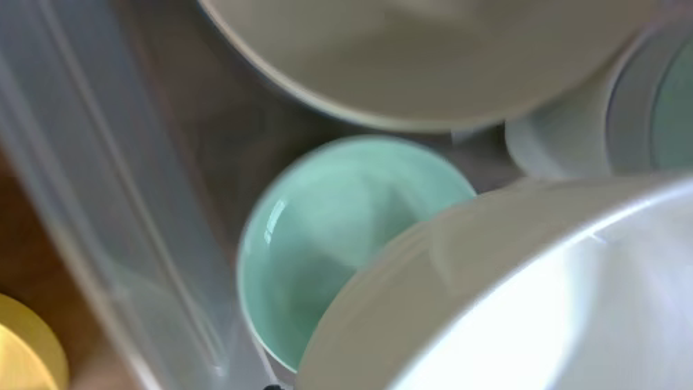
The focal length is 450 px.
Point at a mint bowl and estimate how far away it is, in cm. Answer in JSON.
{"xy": [324, 249], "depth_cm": 24.6}
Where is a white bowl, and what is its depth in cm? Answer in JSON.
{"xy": [518, 345], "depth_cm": 11.7}
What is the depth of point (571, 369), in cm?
12.5
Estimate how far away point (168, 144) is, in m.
0.235
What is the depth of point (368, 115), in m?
0.172
